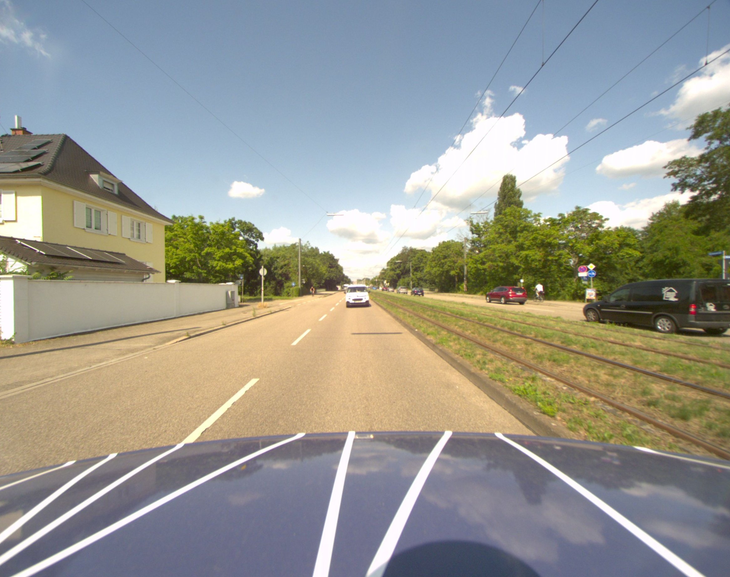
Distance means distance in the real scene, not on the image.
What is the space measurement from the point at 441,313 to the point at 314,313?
828 cm

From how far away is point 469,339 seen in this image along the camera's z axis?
772 cm

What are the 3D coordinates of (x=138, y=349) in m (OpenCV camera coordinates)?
(-6.79, 1.81, 8.23)

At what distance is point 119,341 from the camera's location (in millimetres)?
8993

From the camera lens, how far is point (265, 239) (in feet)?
173

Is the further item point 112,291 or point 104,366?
point 112,291

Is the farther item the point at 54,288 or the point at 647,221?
the point at 647,221

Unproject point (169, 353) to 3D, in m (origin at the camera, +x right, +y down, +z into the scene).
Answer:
(-5.47, 1.82, 7.73)

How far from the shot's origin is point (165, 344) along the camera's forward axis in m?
8.73

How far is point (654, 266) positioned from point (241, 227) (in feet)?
174

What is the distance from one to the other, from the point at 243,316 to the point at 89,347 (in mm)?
8617

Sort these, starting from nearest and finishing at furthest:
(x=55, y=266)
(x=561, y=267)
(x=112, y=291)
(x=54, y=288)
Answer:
(x=54, y=288), (x=55, y=266), (x=112, y=291), (x=561, y=267)

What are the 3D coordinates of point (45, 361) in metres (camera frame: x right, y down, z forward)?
(-7.86, 1.80, 6.64)

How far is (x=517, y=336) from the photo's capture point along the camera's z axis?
26.9 ft

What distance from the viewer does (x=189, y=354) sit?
25.1 ft

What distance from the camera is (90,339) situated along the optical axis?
9214 millimetres

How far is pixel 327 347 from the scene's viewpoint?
316 inches

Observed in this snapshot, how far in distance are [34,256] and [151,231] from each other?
12482mm

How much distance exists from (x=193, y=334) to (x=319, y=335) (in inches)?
188

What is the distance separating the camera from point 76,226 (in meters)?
15.0

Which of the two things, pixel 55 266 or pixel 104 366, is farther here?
pixel 55 266

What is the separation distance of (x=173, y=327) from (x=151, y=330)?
91cm

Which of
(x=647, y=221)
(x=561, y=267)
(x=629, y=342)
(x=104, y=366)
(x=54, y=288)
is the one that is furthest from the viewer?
(x=647, y=221)
